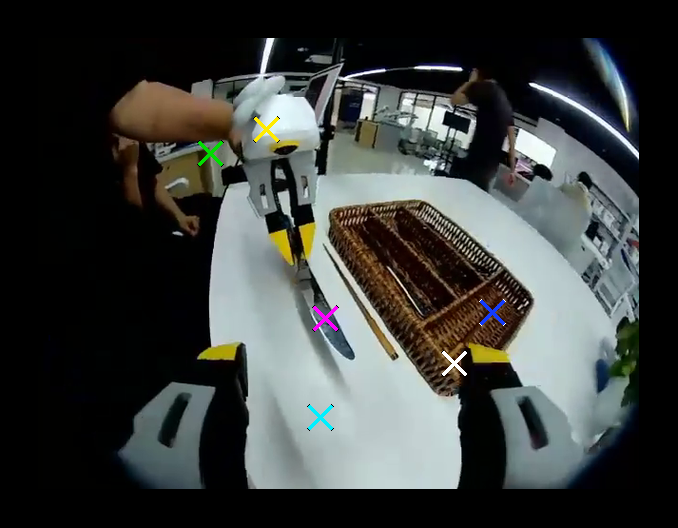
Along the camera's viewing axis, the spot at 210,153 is 147.0 centimeters out.
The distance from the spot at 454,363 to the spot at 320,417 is 17.6 centimeters.
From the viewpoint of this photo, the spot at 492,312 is 26.4 centimeters away.
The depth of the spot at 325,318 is 18.0 centimeters.
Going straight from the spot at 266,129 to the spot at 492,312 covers 40.0 centimeters.
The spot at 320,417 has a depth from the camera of 16.4 centimeters.
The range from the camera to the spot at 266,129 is 12.9 centimeters.
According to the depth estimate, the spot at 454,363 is 20.4 centimeters from the camera.
